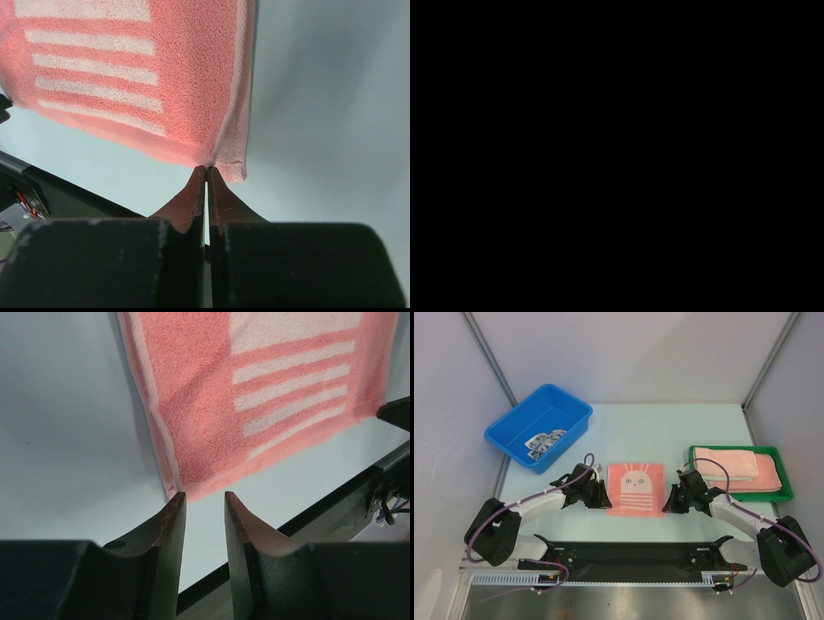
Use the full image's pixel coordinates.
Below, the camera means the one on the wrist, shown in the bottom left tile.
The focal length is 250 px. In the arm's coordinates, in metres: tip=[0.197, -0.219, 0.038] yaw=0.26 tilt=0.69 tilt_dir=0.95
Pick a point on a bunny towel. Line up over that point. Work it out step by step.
Bunny towel: at (192, 408)
Spot straight below the gripper: (182, 476)
Gap right in the image ≈ 0.008 m
Gap up in the image ≈ 0.045 m
Image right, in the arm's axes = (cos(yaw), sin(yaw)) = (cos(0.26), sin(0.26)) = (0.966, 0.257)
Image up, in the arm's axes = (-sin(yaw), cos(yaw)) = (-0.257, 0.966)
Move = gap right × image right + gap up × image up = 0.008 × (0.966, 0.257) + 0.045 × (-0.257, 0.966) = (-0.004, 0.046) m
New position = tip + move = (0.197, -0.219) + (-0.004, 0.046) = (0.193, -0.173) m
Length of the move = √((-0.004)² + 0.046²) = 0.046 m
Already lined up (within 0.02 m)? 0.046 ≥ 0.02, so no
